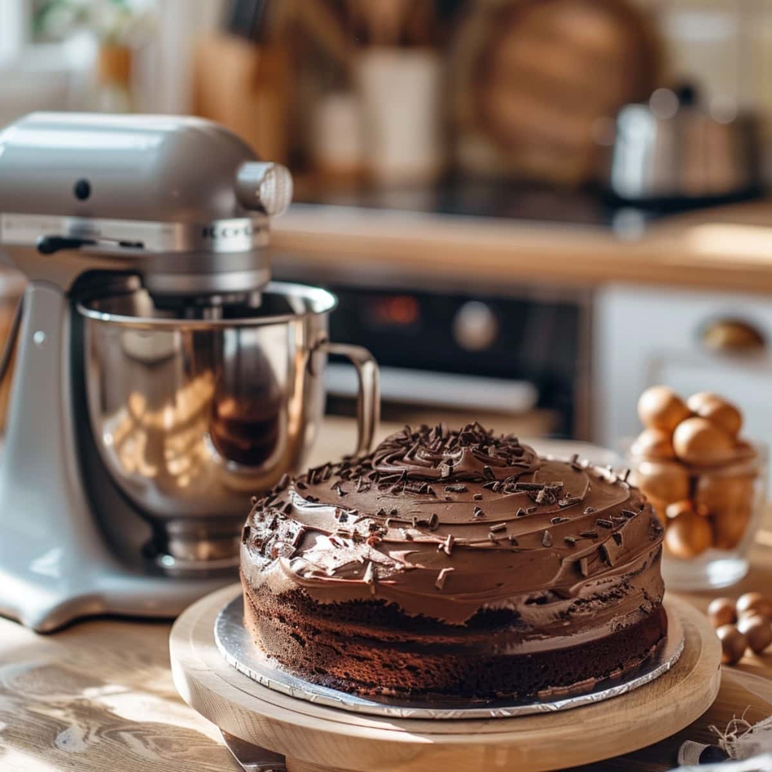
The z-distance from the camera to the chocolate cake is 1078 mm.
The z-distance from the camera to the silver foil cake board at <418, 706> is 1078 mm.
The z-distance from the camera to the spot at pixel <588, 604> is 1100 mm.
